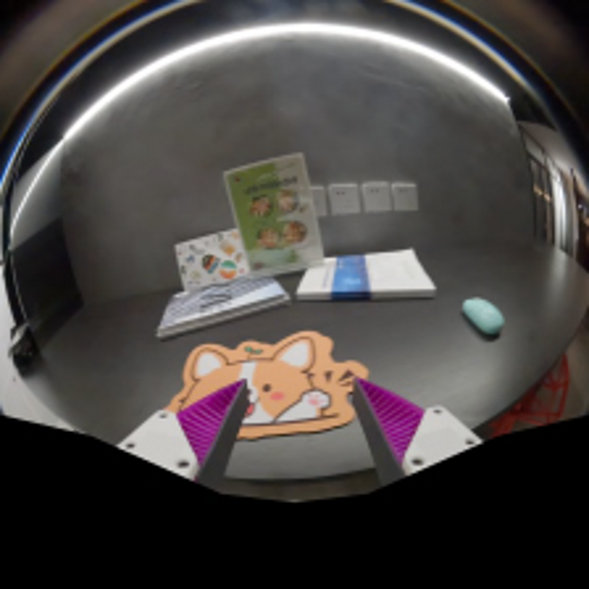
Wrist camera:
### Farther one, the small teal mouse near column 482, row 316 or the open book near column 224, row 306?
It's the open book.

### Farther one, the spot at column 259, row 106 or the spot at column 282, row 379?
It's the spot at column 259, row 106.

### Farther one, the spot at column 261, row 232 or the grey table near column 422, row 356?
It's the spot at column 261, row 232.

### Farther one, the spot at column 324, row 195 or the spot at column 172, row 340?
It's the spot at column 324, row 195.

### How far is the small teal mouse near column 482, row 316 from the open book near column 224, row 306? Roughly is fine.
Estimated: 519 millimeters.

### Along the viewing direction, how far away is the spot at column 445, row 182? Roughly is fine.
Somewhere near 591 millimeters.

